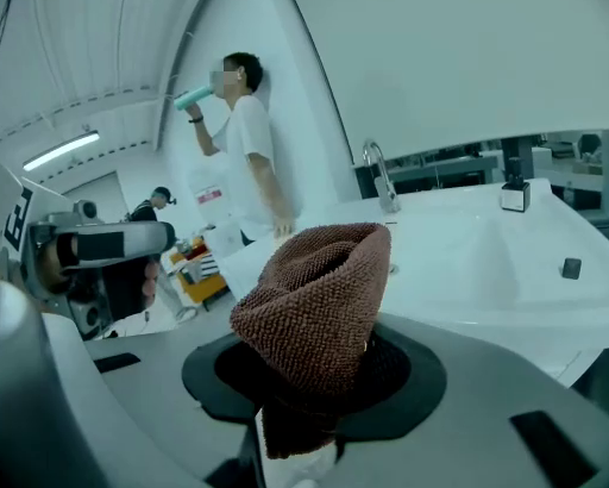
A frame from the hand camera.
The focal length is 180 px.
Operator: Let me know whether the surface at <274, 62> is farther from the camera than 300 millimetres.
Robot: yes
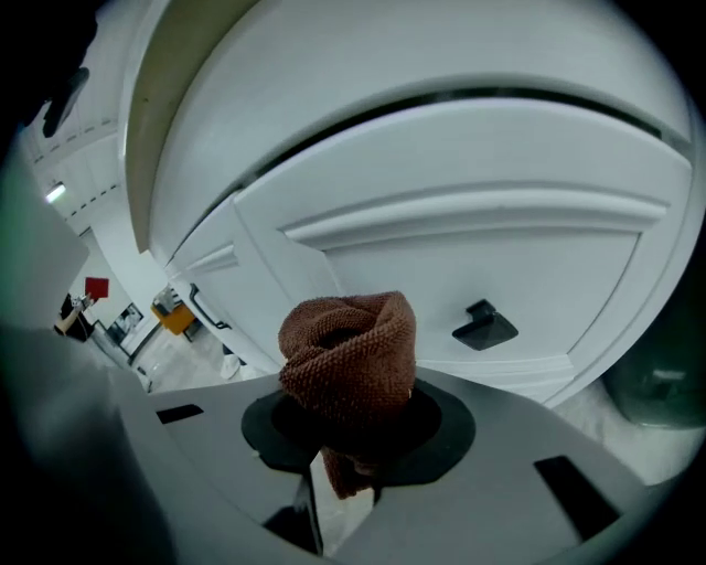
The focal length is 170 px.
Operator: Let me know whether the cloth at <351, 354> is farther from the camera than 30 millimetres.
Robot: yes
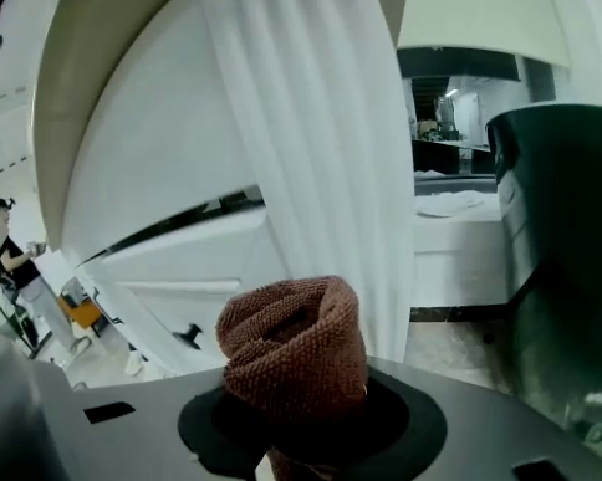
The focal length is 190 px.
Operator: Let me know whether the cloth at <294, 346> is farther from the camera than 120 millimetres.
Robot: no
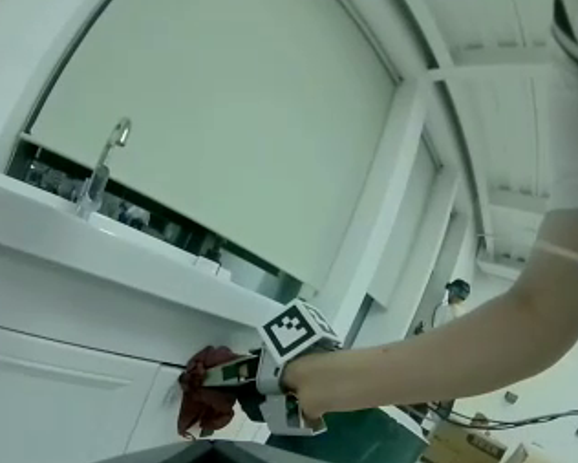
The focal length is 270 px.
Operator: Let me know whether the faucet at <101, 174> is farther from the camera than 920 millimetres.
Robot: no
